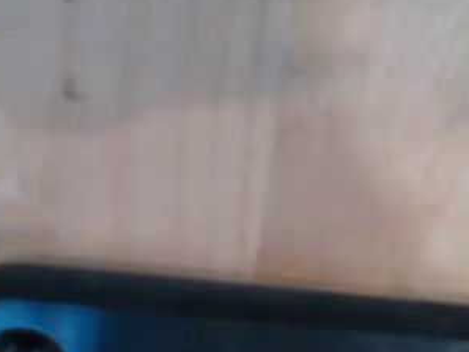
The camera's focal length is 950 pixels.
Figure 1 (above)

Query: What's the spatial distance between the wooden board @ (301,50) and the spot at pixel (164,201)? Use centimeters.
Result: 2.9
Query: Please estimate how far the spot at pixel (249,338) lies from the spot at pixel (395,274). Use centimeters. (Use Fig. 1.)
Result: 2.2
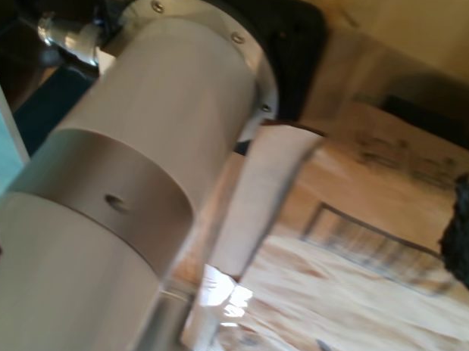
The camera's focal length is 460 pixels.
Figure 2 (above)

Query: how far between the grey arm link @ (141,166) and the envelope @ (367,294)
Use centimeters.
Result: 17.0
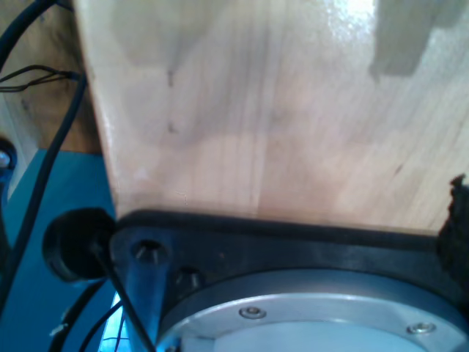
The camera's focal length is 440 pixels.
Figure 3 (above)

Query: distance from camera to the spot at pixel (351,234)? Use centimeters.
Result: 13.4
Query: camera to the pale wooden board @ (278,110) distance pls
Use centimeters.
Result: 10.5
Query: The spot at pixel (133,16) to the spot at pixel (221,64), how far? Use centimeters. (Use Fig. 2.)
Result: 7.6
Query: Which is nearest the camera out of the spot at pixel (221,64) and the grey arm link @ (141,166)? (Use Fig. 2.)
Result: grey arm link @ (141,166)
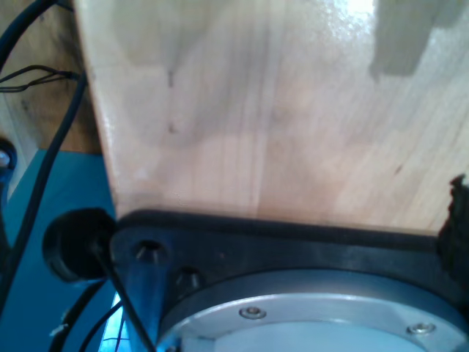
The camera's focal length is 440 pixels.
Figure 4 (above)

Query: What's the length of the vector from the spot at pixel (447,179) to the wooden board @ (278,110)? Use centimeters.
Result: 4.9
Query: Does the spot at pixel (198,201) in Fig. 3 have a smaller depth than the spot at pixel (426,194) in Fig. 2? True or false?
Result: true
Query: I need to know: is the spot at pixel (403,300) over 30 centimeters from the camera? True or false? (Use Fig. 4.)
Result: false
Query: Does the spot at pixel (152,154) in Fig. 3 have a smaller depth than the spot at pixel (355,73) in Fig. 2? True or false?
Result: true
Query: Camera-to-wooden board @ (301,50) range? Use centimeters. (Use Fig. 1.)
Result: 10.6
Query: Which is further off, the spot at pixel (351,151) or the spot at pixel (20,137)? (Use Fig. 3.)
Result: spot at pixel (20,137)
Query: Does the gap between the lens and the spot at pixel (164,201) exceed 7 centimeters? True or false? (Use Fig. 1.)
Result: true
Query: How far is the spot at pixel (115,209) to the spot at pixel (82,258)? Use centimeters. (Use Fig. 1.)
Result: 1.1
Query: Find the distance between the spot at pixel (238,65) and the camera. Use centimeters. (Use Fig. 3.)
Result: 9.7
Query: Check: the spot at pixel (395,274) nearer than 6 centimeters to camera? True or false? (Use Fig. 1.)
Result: false
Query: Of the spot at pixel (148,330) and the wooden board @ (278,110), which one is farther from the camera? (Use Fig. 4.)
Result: spot at pixel (148,330)
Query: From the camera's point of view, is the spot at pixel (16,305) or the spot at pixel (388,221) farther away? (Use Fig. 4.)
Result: spot at pixel (16,305)
